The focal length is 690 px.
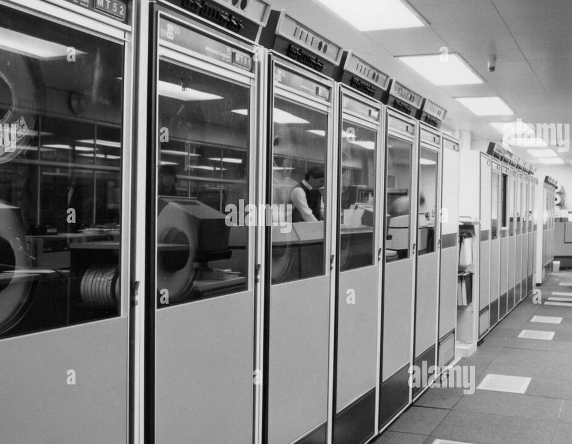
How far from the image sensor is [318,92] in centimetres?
339

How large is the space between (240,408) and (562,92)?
819cm

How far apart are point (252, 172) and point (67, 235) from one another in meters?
1.07

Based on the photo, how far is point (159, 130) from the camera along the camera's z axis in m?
2.21

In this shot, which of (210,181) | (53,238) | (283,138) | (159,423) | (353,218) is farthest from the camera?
(353,218)

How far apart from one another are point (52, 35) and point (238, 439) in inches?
65.1

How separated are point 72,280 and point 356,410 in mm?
2449

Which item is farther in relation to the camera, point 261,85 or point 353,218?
point 353,218

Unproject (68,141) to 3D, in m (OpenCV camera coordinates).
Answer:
(-0.59, -0.22, 1.86)

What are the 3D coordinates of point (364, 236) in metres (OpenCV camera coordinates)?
(0.45, 0.09, 4.03)

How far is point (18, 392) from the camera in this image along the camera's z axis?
1.63 metres

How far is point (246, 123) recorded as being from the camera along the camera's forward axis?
2.76m

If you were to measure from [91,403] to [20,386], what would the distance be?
29 centimetres

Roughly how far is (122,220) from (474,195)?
5816mm

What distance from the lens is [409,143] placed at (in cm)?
484

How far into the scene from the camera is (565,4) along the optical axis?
559 cm

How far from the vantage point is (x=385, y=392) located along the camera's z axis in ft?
14.6

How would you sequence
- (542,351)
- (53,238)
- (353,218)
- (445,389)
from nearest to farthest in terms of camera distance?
(53,238), (353,218), (445,389), (542,351)

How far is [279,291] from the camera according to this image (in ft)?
9.81

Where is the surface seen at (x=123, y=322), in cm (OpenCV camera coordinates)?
(-48, 29, 200)

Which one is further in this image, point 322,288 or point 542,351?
point 542,351

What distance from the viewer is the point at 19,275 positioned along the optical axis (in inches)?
67.8

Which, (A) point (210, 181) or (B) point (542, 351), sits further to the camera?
(B) point (542, 351)
